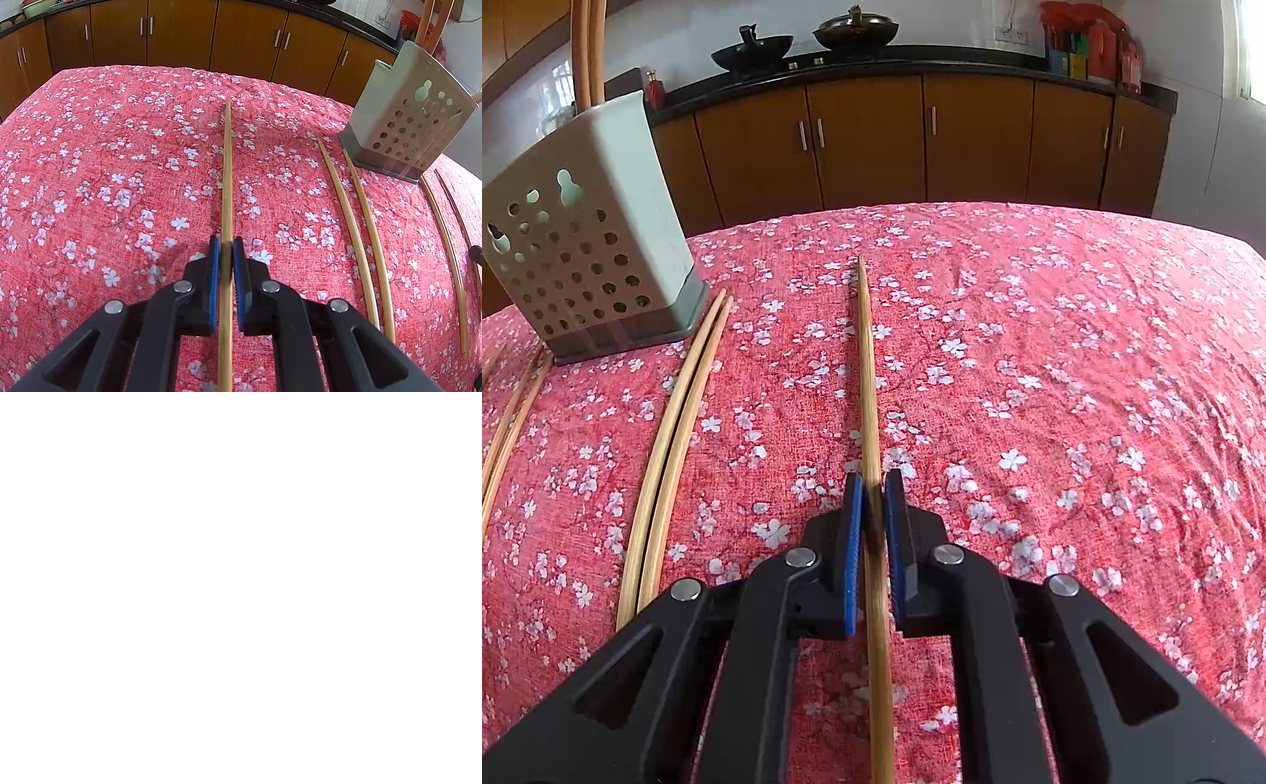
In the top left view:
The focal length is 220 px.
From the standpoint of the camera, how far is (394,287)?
0.447 feet

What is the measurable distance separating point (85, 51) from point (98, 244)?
1.50m

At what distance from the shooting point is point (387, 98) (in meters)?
0.16

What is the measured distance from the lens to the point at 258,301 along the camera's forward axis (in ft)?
0.23

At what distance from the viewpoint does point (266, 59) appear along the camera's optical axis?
3.664 ft

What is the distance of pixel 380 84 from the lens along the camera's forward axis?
16.3 cm

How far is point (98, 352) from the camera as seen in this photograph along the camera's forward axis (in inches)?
1.49

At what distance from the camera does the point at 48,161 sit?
0.14 metres

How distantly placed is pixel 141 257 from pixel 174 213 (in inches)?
1.47

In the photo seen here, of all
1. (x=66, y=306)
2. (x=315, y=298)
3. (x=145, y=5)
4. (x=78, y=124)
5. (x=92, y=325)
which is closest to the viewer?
(x=92, y=325)

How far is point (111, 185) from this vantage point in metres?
0.14

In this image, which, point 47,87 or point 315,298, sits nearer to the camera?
point 315,298

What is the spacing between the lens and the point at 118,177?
0.482 feet

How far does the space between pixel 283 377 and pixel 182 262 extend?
0.309 feet

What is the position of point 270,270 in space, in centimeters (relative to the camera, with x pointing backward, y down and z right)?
(-13.0, 4.6, 1.9)

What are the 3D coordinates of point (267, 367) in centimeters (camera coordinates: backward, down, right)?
(-9.3, 9.2, 1.6)

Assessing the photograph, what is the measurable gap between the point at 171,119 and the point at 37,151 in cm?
14.1

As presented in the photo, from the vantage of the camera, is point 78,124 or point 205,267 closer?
point 205,267

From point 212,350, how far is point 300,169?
156mm

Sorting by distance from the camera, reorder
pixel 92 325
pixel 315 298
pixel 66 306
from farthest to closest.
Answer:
1. pixel 315 298
2. pixel 66 306
3. pixel 92 325

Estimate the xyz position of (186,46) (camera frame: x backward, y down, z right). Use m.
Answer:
(-1.025, -0.843, -0.297)

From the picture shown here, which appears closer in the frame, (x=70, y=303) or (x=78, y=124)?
(x=70, y=303)

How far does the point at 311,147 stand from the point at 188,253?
16.1 cm
